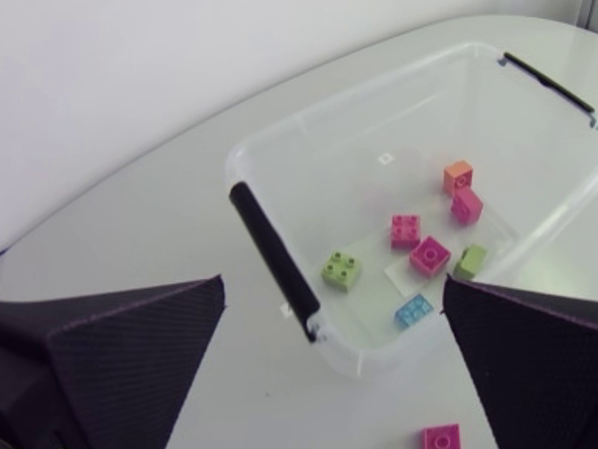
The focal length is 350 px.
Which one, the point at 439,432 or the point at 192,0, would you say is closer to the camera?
the point at 439,432

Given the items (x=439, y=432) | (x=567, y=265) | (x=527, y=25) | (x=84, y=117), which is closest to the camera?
(x=439, y=432)

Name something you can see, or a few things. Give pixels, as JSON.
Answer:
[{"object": "clear rectangular plastic container", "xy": [316, 113]}]

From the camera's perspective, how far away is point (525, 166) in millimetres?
315

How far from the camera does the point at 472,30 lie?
0.616 meters

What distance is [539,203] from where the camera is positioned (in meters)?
0.321

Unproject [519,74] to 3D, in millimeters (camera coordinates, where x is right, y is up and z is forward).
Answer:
(205, 139, 261)

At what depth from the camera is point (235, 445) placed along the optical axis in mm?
299

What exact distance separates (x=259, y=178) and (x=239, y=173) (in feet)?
0.106

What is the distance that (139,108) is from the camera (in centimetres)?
51.6

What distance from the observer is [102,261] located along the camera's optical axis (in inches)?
18.03

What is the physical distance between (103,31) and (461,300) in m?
0.538

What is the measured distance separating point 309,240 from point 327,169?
0.083 metres

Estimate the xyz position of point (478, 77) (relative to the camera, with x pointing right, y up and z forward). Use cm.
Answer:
(18.3, 15.0, 30.6)

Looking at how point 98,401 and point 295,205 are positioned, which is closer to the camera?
point 98,401

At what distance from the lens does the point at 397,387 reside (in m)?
0.302

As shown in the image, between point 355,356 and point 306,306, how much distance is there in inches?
1.42

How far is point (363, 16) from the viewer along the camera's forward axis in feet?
1.921
